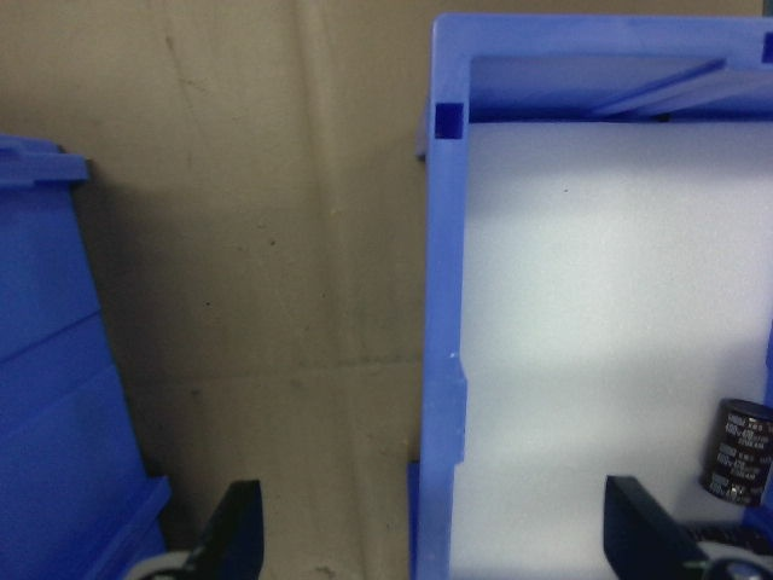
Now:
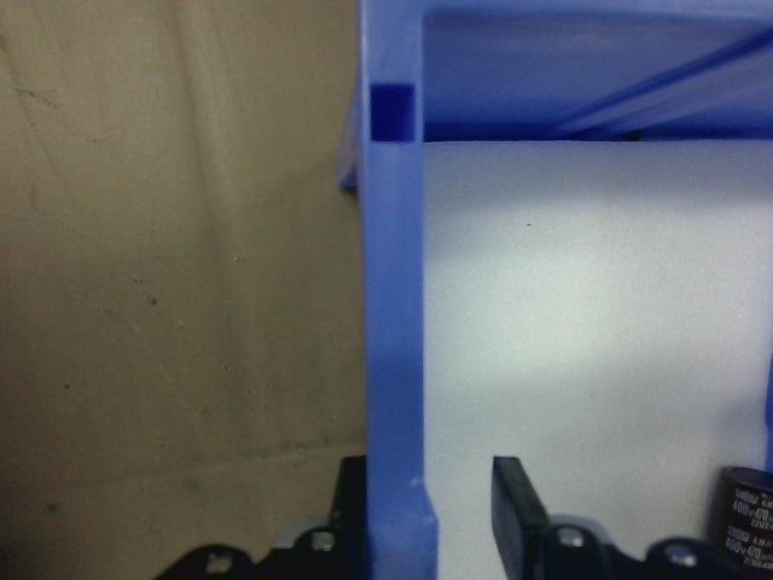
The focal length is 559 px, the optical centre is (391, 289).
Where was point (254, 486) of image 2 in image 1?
[341, 388]
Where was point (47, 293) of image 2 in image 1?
[197, 233]
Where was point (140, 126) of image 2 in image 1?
[267, 107]
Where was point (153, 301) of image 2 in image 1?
[273, 242]
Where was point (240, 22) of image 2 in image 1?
[345, 25]
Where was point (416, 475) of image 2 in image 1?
[460, 350]
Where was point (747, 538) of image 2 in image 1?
[734, 453]
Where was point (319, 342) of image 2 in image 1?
[395, 280]
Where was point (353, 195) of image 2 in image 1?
[427, 163]
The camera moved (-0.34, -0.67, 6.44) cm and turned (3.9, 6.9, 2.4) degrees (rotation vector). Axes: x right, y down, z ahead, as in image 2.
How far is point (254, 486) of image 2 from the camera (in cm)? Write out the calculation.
Match in image 1: (341, 388)
Lens distortion: small
Without the rotation = (341, 388) rotated by (-3.9, -6.9, -2.4) degrees = (276, 434)
Parallax in y = 434 - 486 = -52 px
Pixels from centre = 434 - 289 = 145 px
Depth = (focal length * move down - pixels from centre * move ahead) / parallax = (559 * (-0.67) - 145 * 6.44) / (-52) = (-374.53 - 933.8) / (-52) = -1308.33 / (-52) = 25.2 cm
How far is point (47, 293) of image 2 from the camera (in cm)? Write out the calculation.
Match in image 1: (197, 233)
Lens distortion: small
Without the rotation = (197, 233) rotated by (-3.9, -6.9, -2.4) degrees = (117, 279)
Parallax in x = 117 - 47 = 70 px
Pixels from centre = 117 - 391 = -274 px
Depth = (focal length * move right - pixels from centre * move ahead) / parallax = (559 * (-0.34) - (-274) * 6.44) / 70 = (-190.06 - (-1764.56)) / 70 = 1574.5 / 70 = 22.5 cm
